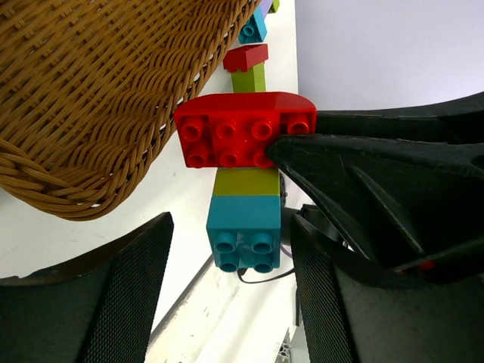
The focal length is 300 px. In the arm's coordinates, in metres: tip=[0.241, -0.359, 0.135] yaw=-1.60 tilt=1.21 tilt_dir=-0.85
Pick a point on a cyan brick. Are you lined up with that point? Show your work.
Cyan brick: at (243, 231)
Where the gripper would land, going straight down: (81, 192)
Error right in the picture ≈ -0.021 m (measured parallel to the ground, though from here the point appears right of the landing spot)
Error up in the picture ≈ 0.003 m
Picture right, in the arm's axes = (cos(yaw), sin(yaw)) = (cos(-1.60), sin(-1.60)) = (-0.029, -1.000)
Picture up, in the arm's axes = (-sin(yaw), cos(yaw)) = (1.000, -0.029)
Move = error right × picture right + error up × picture up = -0.021 × (-0.029, -1.000) + 0.003 × (1.000, -0.029) = (0.004, 0.021) m
Target = tip + move = (0.241, -0.359) + (0.004, 0.021) = (0.245, -0.338) m
Length of the move = √(0.004² + 0.021²) = 0.021 m
Lined up (within 0.02 m)? 0.021 ≥ 0.02, so no
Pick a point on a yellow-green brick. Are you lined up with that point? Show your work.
Yellow-green brick: at (246, 182)
Where the gripper would land, going straight down: (81, 192)
Error right in the picture ≈ -0.003 m
Error up in the picture ≈ 0.020 m
Picture right, in the arm's axes = (cos(yaw), sin(yaw)) = (cos(-1.60), sin(-1.60)) = (-0.029, -1.000)
Picture up, in the arm's axes = (-sin(yaw), cos(yaw)) = (1.000, -0.029)
Move = error right × picture right + error up × picture up = -0.003 × (-0.029, -1.000) + 0.020 × (1.000, -0.029) = (0.020, 0.002) m
Target = tip + move = (0.241, -0.359) + (0.020, 0.002) = (0.261, -0.357) m
Length of the move = √(0.020² + 0.002²) = 0.02010 m
Lined up (within 0.02 m)? 0.02010 ≥ 0.02, so no
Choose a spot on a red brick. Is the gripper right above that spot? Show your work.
Red brick: at (242, 132)
Where the gripper would land, going straight down: (81, 192)
Error right in the picture ≈ -0.005 m (measured parallel to the ground, though from here the point appears right of the landing spot)
Error up in the picture ≈ 0.043 m
Picture right, in the arm's axes = (cos(yaw), sin(yaw)) = (cos(-1.60), sin(-1.60)) = (-0.029, -1.000)
Picture up, in the arm's axes = (-sin(yaw), cos(yaw)) = (1.000, -0.029)
Move = error right × picture right + error up × picture up = -0.005 × (-0.029, -1.000) + 0.043 × (1.000, -0.029) = (0.043, 0.004) m
Target = tip + move = (0.241, -0.359) + (0.043, 0.004) = (0.284, -0.355) m
Length of the move = √(0.043² + 0.004²) = 0.043 m
Lined up (within 0.02 m)? 0.043 ≥ 0.02, so no
